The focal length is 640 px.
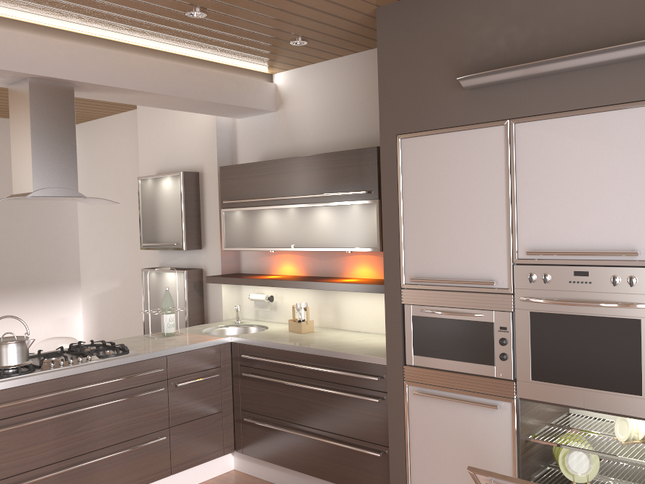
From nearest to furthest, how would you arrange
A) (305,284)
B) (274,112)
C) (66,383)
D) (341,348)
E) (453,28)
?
(453,28), (66,383), (341,348), (305,284), (274,112)

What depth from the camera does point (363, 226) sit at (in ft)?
12.2

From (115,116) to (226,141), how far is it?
5.61 feet

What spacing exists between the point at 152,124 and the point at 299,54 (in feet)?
5.97

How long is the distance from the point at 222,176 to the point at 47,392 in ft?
6.20

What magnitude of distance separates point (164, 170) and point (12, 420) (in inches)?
102

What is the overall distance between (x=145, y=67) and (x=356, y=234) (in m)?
1.58

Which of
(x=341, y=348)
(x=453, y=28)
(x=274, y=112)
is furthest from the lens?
(x=274, y=112)

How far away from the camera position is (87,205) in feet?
21.1

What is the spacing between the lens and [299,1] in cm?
311

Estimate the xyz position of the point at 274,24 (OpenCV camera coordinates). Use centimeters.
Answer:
(-26, -117, 346)

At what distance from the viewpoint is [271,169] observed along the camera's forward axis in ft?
13.7

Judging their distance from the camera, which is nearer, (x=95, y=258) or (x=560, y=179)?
(x=560, y=179)

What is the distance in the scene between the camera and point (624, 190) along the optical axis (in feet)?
8.15

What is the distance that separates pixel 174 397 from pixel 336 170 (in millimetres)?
1663

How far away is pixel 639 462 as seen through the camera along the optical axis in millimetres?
2551

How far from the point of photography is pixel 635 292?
8.07 feet

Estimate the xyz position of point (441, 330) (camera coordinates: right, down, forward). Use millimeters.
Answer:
(568, 425, 3056)

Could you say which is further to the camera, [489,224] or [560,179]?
[489,224]

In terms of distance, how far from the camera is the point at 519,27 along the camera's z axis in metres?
2.73

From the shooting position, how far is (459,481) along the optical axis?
3.03 metres

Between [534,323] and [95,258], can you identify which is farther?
[95,258]

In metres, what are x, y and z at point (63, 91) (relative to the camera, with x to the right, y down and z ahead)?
(-1.40, -0.82, 3.49)
